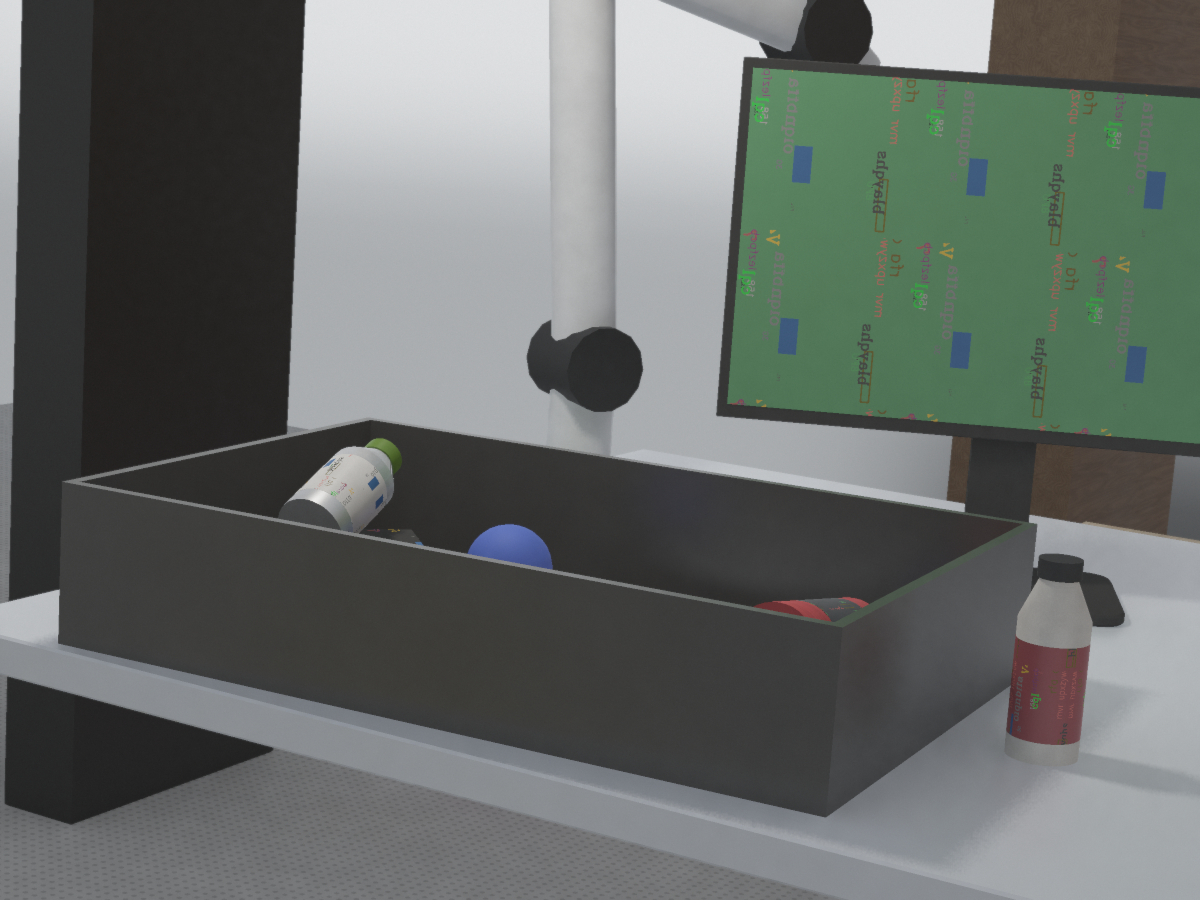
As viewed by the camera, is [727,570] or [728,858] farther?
[727,570]

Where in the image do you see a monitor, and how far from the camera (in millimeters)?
(967,265), 1977 millimeters

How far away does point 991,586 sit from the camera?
165.6 cm

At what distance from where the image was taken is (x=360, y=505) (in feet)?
5.46

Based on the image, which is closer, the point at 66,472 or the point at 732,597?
the point at 732,597

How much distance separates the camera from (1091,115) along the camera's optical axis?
1.94m

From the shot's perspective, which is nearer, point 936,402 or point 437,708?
point 437,708

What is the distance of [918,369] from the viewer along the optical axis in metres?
2.00

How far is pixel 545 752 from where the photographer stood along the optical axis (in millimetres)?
1498

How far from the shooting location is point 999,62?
151.48 inches

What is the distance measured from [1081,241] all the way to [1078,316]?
0.06m

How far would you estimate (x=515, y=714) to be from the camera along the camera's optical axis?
1.50 metres

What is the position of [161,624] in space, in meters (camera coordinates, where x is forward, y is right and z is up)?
(1.630, -0.309, -0.123)

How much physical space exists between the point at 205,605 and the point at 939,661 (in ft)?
1.67

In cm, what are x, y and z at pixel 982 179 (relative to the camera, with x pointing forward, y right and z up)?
(196.4, 32.5, 23.0)

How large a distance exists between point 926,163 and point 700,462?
26.51 inches

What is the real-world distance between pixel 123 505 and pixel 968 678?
61.0 cm

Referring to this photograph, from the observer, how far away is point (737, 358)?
201.4 centimetres
